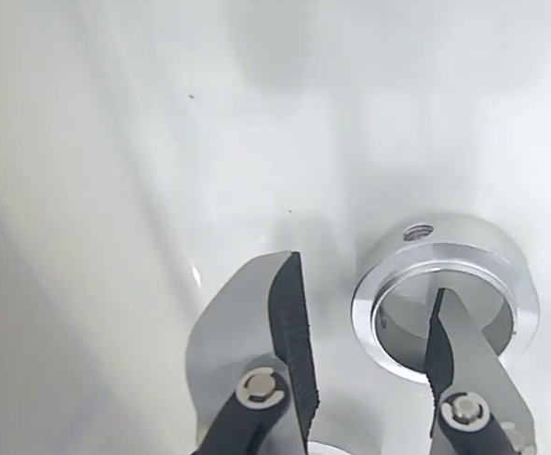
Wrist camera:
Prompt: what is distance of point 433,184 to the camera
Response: Approximately 10.8 centimetres.

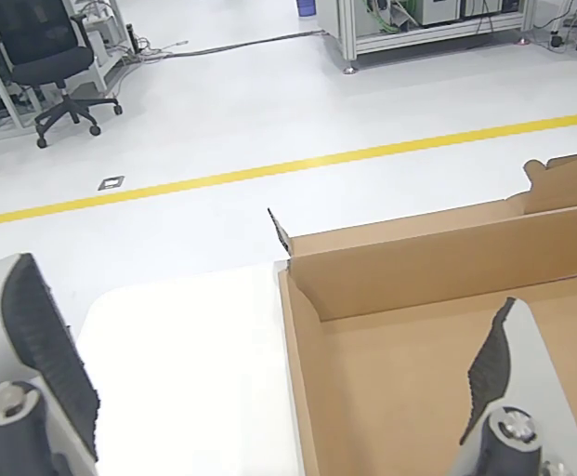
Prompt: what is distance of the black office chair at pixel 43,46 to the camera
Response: Approximately 280.2 centimetres.

